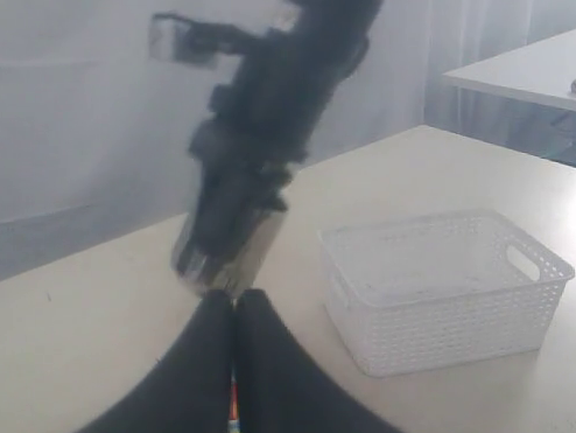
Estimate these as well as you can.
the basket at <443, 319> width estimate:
22.4 centimeters
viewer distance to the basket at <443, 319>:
48.9 centimeters
